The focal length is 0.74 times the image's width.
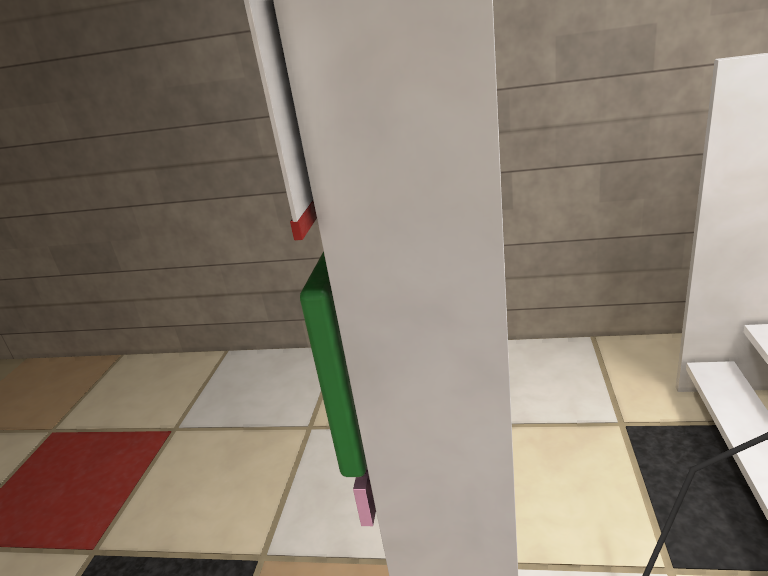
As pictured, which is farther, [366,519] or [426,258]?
[366,519]

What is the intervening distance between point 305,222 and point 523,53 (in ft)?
9.129

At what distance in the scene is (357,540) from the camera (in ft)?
9.542

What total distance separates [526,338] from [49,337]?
13.159ft

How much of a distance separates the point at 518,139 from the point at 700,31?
112.7cm

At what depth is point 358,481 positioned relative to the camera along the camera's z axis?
4.941 feet

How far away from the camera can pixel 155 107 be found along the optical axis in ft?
12.634

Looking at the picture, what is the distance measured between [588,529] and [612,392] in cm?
110.6

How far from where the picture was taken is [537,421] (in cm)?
349.4

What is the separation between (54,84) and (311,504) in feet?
10.596

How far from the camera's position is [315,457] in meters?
3.480

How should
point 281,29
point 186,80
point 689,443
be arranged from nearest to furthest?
1. point 281,29
2. point 689,443
3. point 186,80

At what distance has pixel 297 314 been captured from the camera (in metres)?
4.485

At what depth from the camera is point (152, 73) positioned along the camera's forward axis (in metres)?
3.745

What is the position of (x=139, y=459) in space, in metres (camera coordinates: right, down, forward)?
(-1.571, 1.102, 3.683)

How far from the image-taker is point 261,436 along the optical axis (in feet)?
12.202

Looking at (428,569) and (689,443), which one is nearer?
(428,569)

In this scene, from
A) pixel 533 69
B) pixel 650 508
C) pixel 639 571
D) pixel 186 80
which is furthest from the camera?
pixel 186 80

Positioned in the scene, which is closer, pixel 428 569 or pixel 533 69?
pixel 428 569

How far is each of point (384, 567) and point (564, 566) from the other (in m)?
0.838

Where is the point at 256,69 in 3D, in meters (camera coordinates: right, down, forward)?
(-0.810, -1.388, 3.642)

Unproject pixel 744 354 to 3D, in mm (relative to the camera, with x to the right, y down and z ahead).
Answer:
(2120, 391, 3371)

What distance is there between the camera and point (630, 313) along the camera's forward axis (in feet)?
13.417
